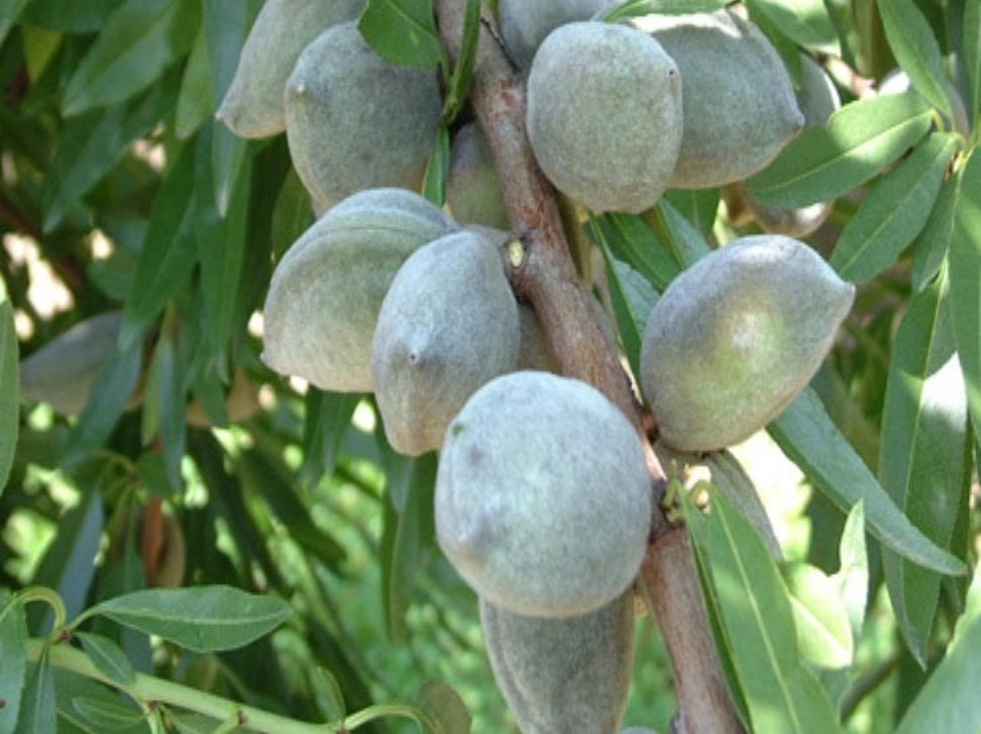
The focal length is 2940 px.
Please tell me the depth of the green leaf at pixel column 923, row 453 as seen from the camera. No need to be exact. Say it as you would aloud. Twenty-one inches.
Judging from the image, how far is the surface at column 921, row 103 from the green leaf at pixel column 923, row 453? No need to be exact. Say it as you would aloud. Three inches.
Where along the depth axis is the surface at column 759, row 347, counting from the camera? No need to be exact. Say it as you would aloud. Seventeen inches.
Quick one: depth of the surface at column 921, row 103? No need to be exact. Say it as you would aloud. Twenty-two inches.
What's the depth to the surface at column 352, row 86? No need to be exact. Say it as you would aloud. Nineteen inches.
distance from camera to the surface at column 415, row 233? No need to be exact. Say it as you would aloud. Seventeen inches.
